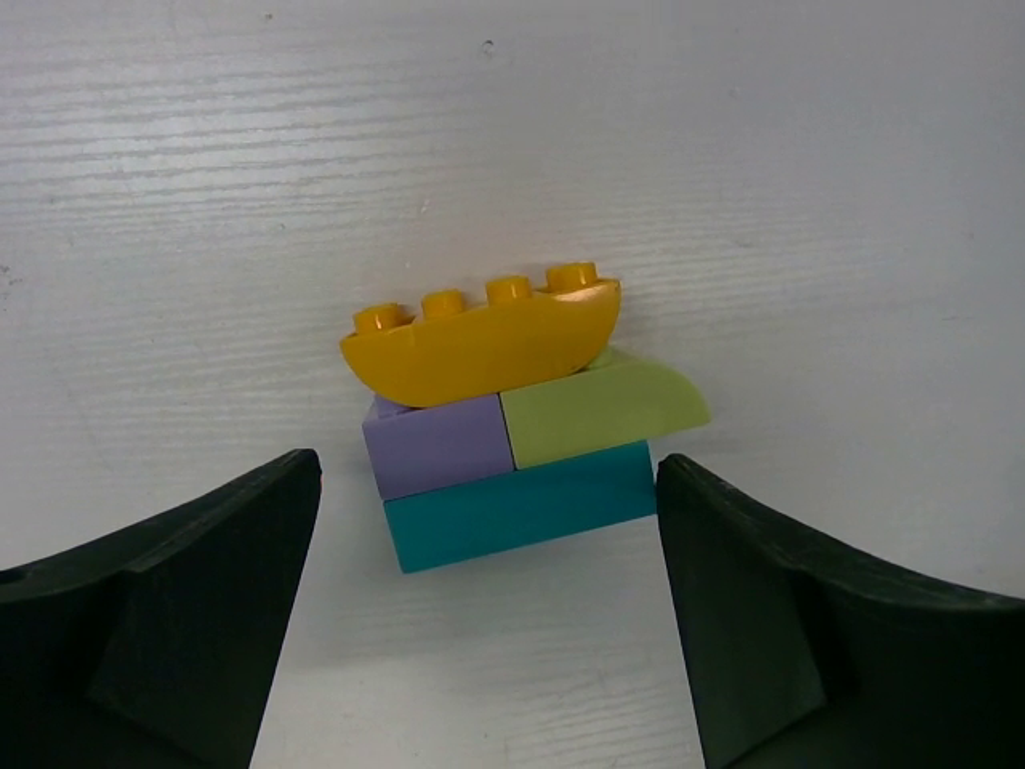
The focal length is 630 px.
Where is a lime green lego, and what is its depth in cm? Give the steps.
Position in the image: (628, 399)
Edges: (507, 422), (686, 379)
Size in the image = √((686 − 507)² + (422 − 379)²) = 184 px
Actual size ≈ 4.2 cm
Distance = focal length × actual size / size in the image = 630 × 4.2 / 184 = 14.4 cm
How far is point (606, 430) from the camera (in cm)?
14.2
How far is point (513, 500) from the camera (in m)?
0.144
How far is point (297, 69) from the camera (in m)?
0.150
